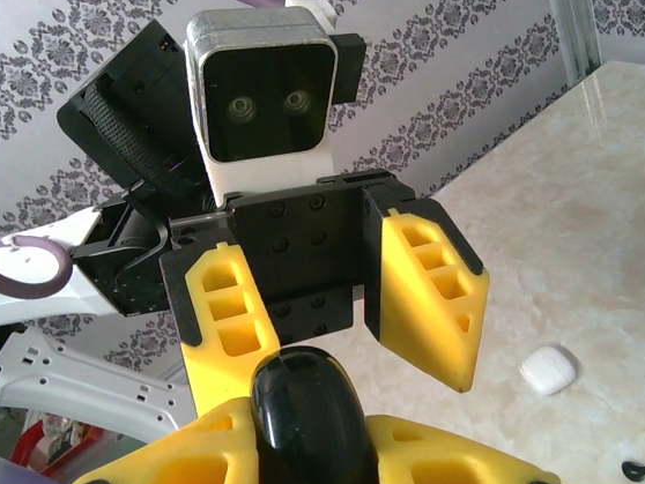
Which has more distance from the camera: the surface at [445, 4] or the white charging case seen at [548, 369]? The surface at [445, 4].
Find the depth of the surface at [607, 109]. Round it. ~68 cm.
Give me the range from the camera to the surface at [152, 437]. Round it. ~43 cm.
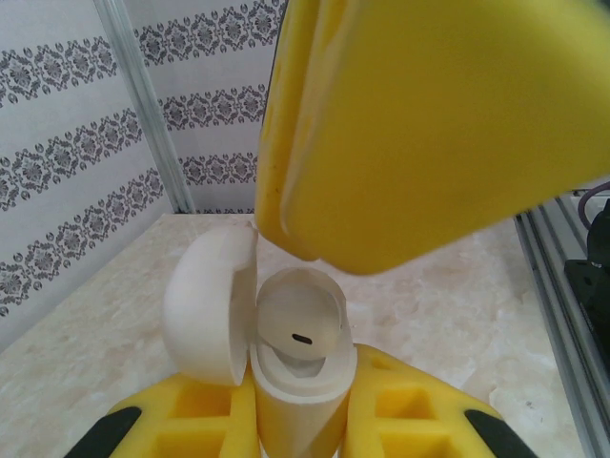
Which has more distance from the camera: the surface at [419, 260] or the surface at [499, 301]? The surface at [419, 260].
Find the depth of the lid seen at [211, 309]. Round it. ~6 cm.
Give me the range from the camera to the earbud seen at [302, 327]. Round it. ~7 cm.
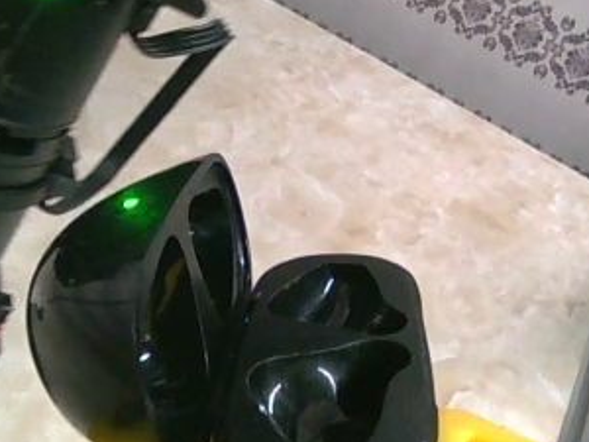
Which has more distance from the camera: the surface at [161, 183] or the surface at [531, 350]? The surface at [531, 350].
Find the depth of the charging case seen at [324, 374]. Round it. ~8 cm.
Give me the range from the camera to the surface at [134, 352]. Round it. ~7 cm.
